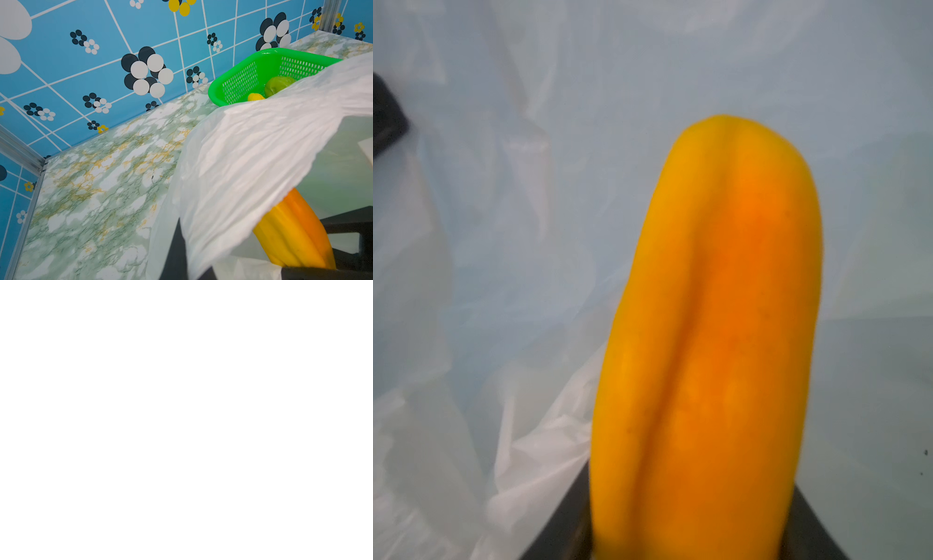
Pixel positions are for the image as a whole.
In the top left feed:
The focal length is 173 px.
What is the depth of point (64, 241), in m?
0.376
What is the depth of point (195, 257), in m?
0.065
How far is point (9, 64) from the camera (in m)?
0.440
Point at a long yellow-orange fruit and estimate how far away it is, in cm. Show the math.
Pixel: (295, 234)
Edges: (269, 259), (321, 223)
Apparent size = √((321 - 269)² + (259 - 223)²) = 63 px
Physical size ≈ 5.3 cm
Distance = focal length × physical size / apparent size = 173 × 5.3 / 63 = 14.6 cm
